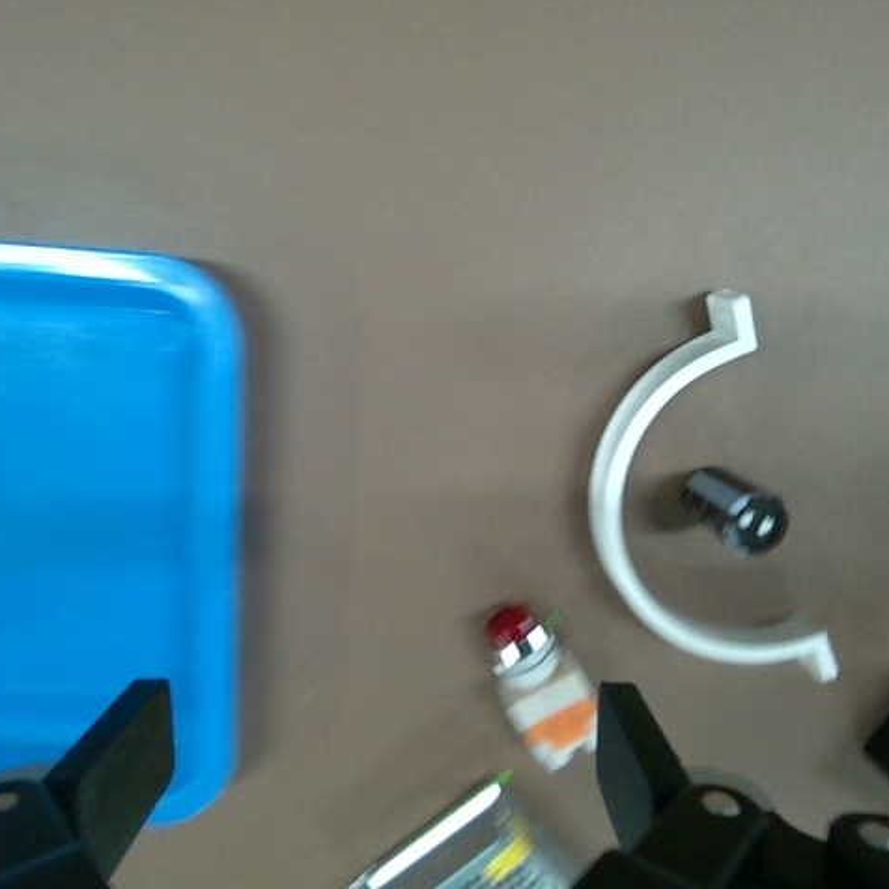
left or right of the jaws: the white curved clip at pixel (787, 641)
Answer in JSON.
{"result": "right"}
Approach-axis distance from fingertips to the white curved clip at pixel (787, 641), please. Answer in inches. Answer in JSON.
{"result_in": 7.4}
